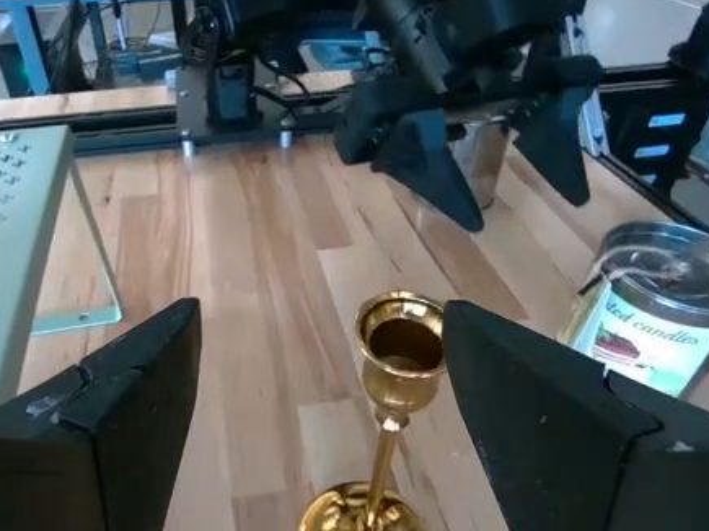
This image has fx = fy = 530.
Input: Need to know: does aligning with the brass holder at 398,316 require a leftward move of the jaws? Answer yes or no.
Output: no
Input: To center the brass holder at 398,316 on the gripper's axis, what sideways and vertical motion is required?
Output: right by 2.8 centimeters, down by 2.4 centimeters
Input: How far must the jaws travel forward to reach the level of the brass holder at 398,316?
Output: about 5.3 centimeters
